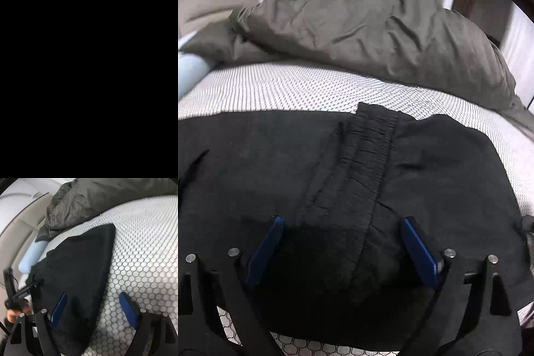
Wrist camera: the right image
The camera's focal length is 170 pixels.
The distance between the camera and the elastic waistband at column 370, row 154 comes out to 14.3 cm.
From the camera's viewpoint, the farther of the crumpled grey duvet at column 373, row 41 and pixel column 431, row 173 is the crumpled grey duvet at column 373, row 41.
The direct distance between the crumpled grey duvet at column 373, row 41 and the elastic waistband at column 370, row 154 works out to 36.9 cm.
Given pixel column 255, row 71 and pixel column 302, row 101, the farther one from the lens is pixel column 255, row 71.
